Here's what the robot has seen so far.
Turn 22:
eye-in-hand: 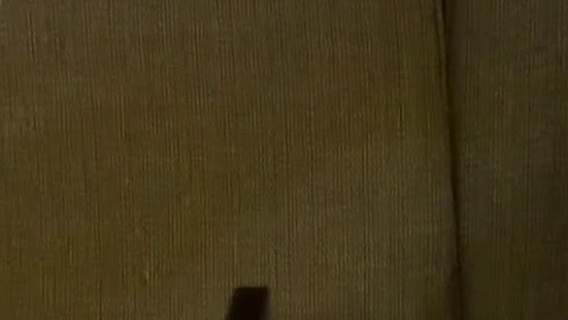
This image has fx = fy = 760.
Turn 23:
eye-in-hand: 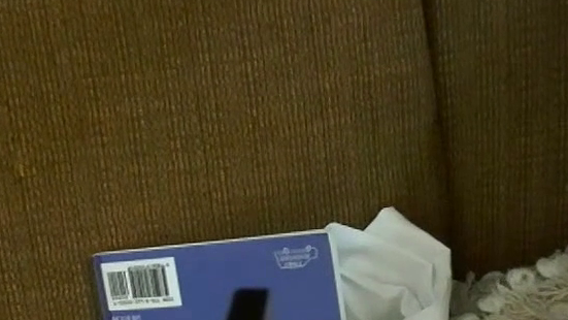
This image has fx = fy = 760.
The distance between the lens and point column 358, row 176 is 0.474 m.
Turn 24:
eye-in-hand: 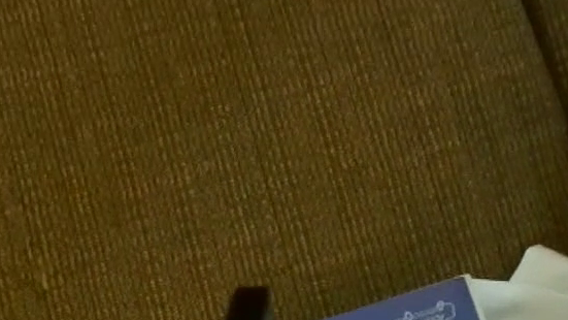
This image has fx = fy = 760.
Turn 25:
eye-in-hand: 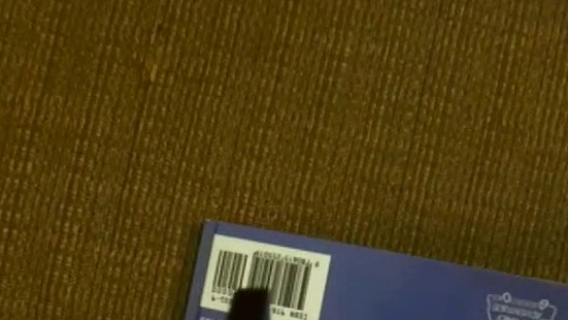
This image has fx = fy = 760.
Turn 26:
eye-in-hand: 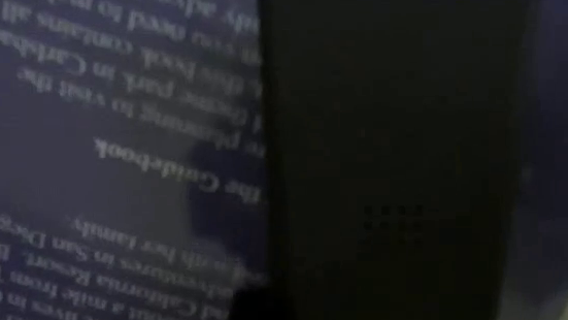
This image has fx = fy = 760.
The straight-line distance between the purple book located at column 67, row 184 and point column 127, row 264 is 0.020 m.
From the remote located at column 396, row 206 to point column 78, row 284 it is 0.071 m.
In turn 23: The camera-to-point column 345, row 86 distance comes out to 0.471 m.
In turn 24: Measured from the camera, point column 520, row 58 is 0.364 m away.
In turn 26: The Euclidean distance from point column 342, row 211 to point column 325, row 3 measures 0.037 m.
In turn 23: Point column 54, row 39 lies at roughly 0.476 m from the camera.
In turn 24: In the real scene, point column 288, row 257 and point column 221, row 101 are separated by 0.081 m, point to point.
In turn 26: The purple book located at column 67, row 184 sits 0.154 m from the camera.
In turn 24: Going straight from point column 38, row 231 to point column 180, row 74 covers 0.101 m.
